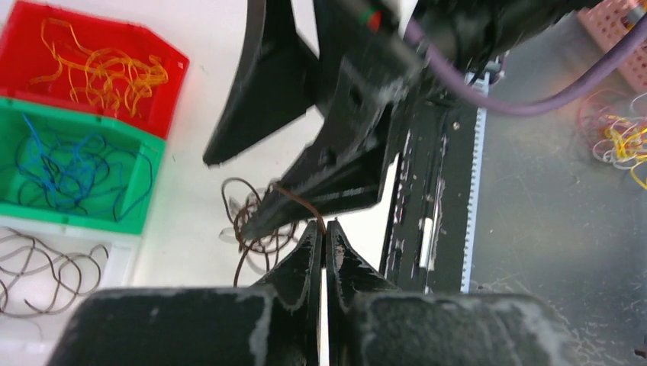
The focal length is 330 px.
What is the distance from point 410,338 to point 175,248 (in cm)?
44.4

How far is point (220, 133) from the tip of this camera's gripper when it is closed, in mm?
88

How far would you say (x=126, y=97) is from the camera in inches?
16.39

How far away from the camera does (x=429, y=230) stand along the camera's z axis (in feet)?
1.579

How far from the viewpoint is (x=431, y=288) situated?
18.25 inches

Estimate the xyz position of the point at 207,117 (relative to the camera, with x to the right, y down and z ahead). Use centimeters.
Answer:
(-17.0, -9.4, 46.0)

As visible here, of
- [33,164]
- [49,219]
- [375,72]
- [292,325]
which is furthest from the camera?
[33,164]

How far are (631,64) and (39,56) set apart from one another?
911 millimetres

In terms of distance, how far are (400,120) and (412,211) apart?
0.371 m

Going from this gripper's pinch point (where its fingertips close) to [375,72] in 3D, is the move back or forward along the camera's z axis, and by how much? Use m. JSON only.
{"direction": "back", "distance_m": 0.042}

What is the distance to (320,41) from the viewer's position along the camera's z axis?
0.484 feet

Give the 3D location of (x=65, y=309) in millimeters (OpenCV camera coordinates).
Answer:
(-306, 146, 380)

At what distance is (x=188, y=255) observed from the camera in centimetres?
42.1

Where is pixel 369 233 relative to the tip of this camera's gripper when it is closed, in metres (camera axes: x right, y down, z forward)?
(0.060, 0.051, 0.318)

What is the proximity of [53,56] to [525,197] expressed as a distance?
686 millimetres

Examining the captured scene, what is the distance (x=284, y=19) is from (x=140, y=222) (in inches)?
13.15

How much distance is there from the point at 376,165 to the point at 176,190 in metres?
0.355

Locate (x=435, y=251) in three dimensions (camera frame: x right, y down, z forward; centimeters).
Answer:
(15.4, 9.7, 47.5)

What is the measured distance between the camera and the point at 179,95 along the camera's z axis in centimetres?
46.0

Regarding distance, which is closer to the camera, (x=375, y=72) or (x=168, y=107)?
(x=375, y=72)

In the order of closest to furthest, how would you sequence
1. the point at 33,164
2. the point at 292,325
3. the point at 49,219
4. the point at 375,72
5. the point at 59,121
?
the point at 292,325
the point at 375,72
the point at 49,219
the point at 59,121
the point at 33,164

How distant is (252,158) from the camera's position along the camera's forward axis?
459 millimetres

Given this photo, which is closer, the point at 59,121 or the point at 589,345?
the point at 59,121

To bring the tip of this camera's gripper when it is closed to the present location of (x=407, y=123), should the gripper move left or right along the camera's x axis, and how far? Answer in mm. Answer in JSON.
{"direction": "right", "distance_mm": 35}

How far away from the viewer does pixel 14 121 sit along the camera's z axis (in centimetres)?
38.0

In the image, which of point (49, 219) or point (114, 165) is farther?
point (114, 165)

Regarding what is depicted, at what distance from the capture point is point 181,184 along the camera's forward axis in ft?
1.432
